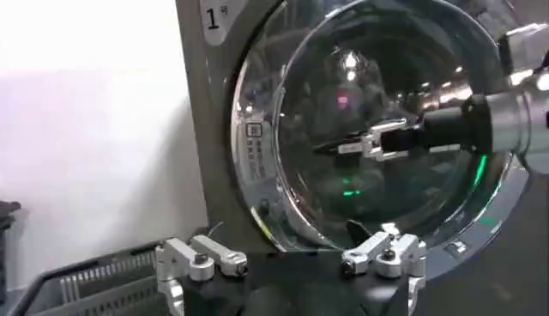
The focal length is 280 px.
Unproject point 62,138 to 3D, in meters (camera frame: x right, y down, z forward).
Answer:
(-0.933, -0.087, 1.245)

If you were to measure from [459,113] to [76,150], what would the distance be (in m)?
1.45

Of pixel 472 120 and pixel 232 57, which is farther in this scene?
pixel 232 57

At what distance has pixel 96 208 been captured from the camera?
1315 millimetres

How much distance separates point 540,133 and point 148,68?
1.34m

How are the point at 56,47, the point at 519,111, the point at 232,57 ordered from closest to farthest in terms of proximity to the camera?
the point at 519,111 → the point at 232,57 → the point at 56,47

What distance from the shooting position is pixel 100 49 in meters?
1.22

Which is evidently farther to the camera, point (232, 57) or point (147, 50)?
point (147, 50)

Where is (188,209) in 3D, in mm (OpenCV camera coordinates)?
(-416, 254, 1395)

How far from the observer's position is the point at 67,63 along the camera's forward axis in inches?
47.42

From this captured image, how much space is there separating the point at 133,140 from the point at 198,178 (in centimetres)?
34.3

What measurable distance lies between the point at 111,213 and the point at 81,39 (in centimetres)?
78.2

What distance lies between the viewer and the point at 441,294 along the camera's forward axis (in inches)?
23.86

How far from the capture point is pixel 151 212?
136.4 cm

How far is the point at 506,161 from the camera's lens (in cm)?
48.6

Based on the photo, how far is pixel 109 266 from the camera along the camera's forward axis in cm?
98.2

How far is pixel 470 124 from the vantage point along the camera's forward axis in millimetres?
308

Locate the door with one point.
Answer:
(377,94)
